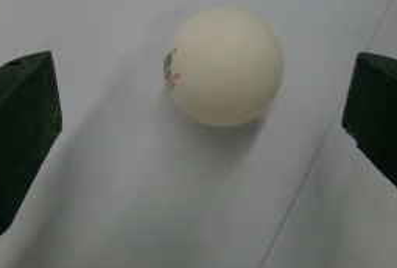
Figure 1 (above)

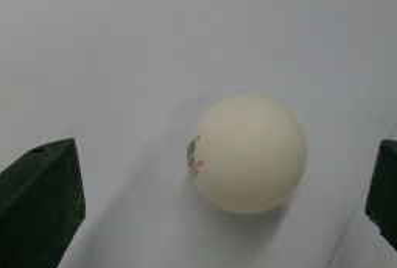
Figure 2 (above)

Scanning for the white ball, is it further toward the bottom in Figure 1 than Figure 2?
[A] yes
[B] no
B

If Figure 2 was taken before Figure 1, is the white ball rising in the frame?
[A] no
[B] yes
B

